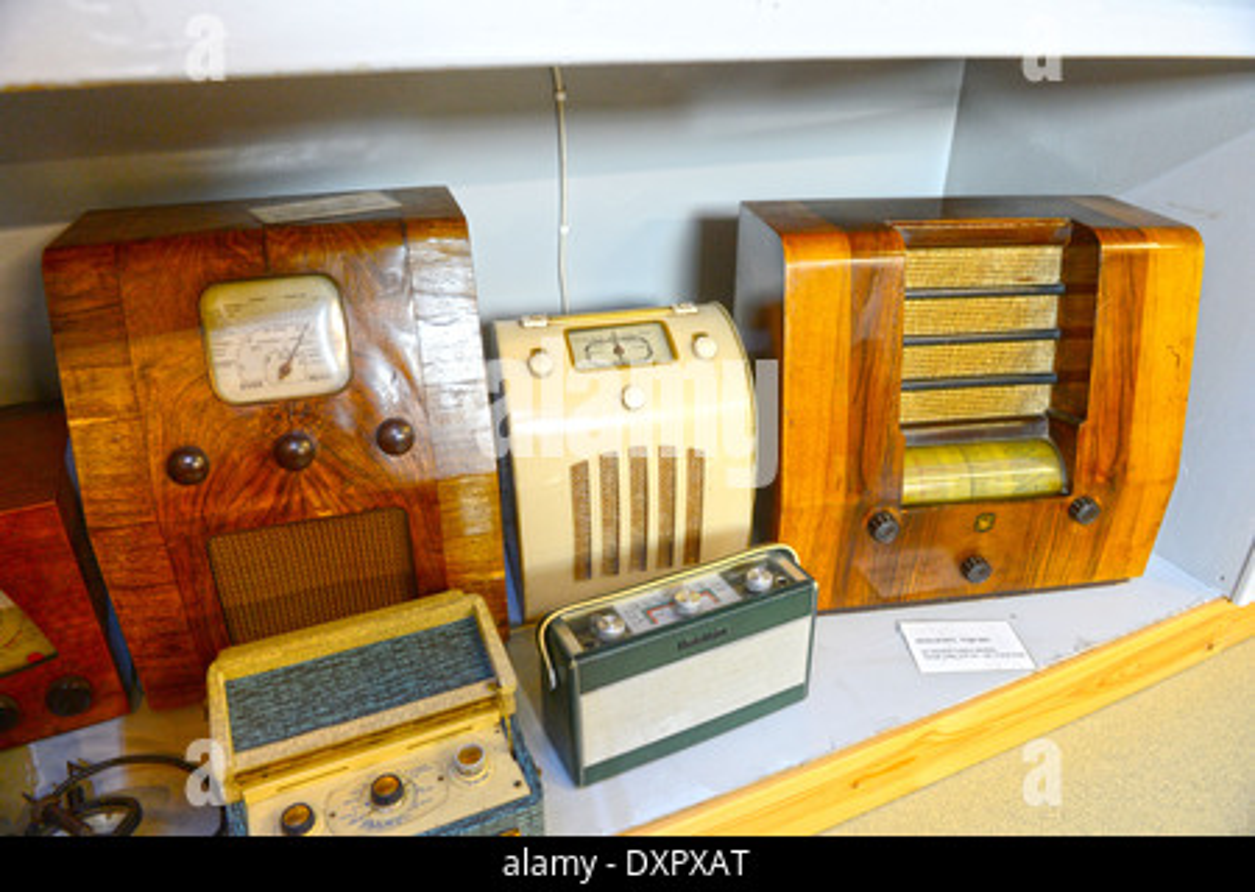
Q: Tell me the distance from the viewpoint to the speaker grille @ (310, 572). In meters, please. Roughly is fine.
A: 1.04
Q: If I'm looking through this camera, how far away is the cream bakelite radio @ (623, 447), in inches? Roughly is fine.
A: 43
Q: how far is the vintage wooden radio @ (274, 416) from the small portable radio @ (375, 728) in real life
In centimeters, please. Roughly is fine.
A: 29
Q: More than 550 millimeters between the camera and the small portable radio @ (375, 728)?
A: yes
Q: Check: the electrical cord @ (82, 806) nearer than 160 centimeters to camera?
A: yes
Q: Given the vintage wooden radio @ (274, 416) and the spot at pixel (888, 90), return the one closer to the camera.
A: vintage wooden radio @ (274, 416)
